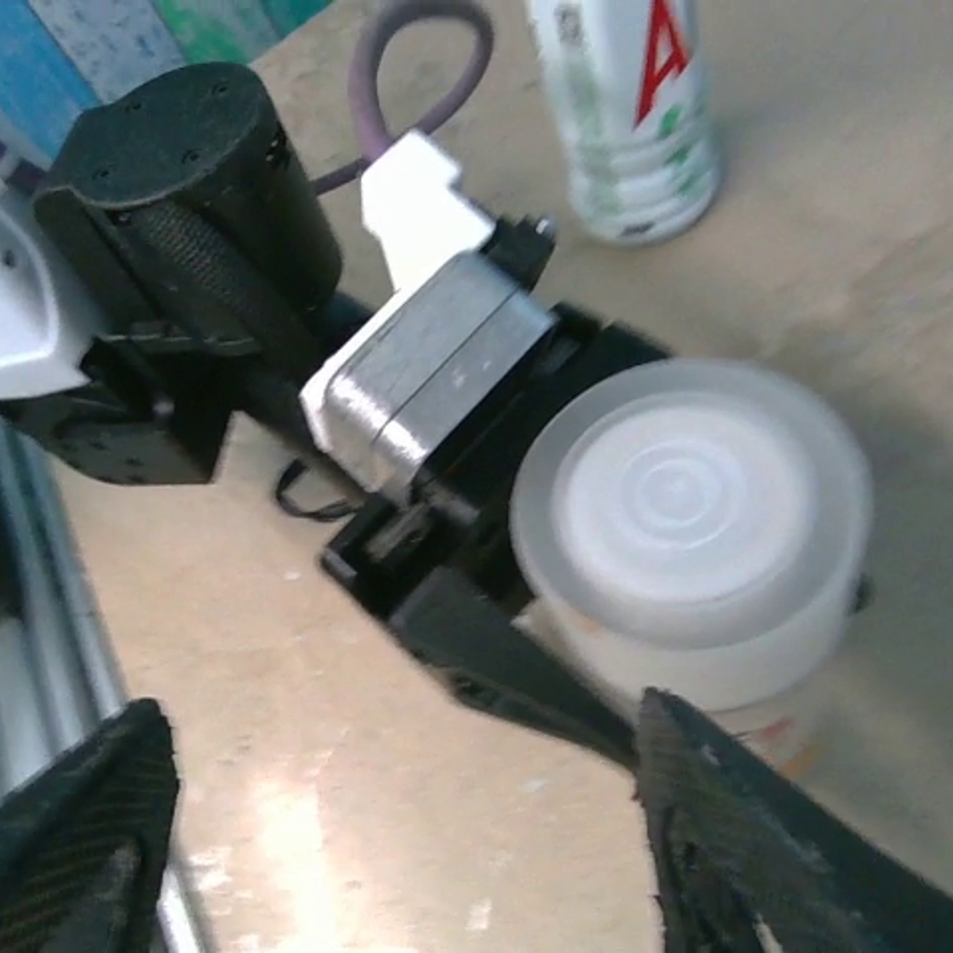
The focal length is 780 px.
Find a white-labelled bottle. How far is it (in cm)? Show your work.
Position in the image: (624, 78)
Edge pixels: (557, 126), (704, 103)
Apparent span = √((704 − 557)² + (126 − 103)²) = 149 px
Real span ≈ 5.9 cm
Depth = focal length × real span ÷ apparent span = 780 × 5.9 ÷ 149 = 30.9 cm
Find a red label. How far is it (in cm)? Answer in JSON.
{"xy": [664, 30], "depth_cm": 28.5}
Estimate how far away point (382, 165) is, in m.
0.162
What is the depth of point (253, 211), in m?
0.196
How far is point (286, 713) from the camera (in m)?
0.311
